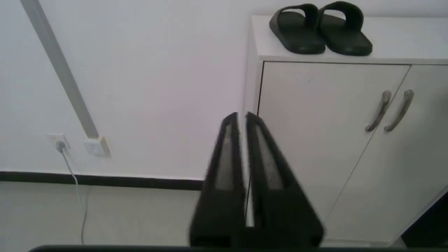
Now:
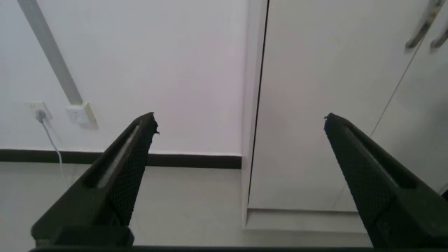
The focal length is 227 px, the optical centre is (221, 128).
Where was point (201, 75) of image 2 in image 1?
[204, 117]
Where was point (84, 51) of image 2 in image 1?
[102, 97]
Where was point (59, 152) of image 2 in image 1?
[75, 176]
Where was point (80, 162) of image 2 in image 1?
[93, 183]
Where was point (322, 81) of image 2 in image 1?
[302, 150]
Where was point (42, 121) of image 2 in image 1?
[61, 151]
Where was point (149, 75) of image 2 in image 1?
[158, 116]
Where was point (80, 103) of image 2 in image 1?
[97, 137]
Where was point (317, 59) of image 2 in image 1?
[298, 137]
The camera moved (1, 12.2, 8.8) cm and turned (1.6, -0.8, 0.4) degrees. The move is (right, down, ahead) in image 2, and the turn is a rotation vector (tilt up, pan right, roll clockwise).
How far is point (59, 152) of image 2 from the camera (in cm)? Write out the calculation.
Same point in image 1: (75, 176)
Lens distortion: small
Without the rotation = (75, 176) rotated by (-1.6, 0.8, -0.4) degrees = (79, 183)
Shift in y = 183 - 152 = 31 px
Pixels from centre = 183 - 128 = 55 px
Depth = (focal length · move down - pixels from centre · move ahead) / shift = (227 · 12.2 - 55 · 8.8) / 31 = (2769.4 - 484) / 31 = 2285.4 / 31 = 73.7 cm
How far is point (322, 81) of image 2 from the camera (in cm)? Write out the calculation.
Same point in image 1: (302, 150)
Lens distortion: small
Without the rotation = (302, 150) rotated by (-1.6, 0.8, -0.4) degrees = (306, 156)
Shift in y = 156 - 81 = 75 px
Pixels from centre = 156 - 128 = 28 px
Depth = (focal length · move down - pixels from centre · move ahead) / shift = (227 · 12.2 - 28 · 8.8) / 75 = (2769.4 - 246.4) / 75 = 2523 / 75 = 33.6 cm
